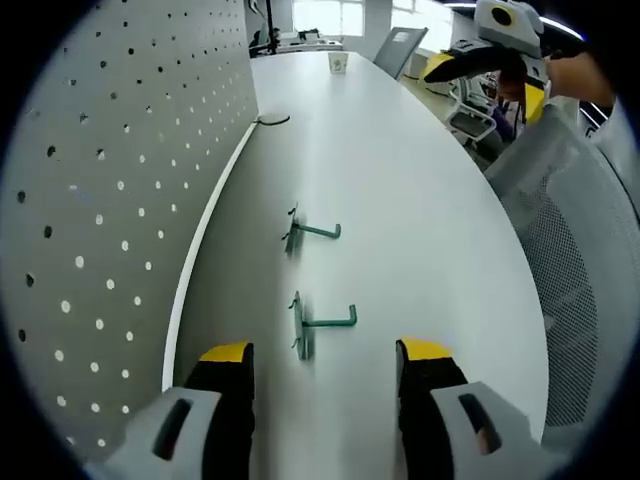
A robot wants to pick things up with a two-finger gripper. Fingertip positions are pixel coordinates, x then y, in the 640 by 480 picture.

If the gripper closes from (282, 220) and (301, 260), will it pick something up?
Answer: Yes

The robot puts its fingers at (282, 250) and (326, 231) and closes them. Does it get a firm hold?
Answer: No

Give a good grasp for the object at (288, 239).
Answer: [[296, 261], [312, 222]]

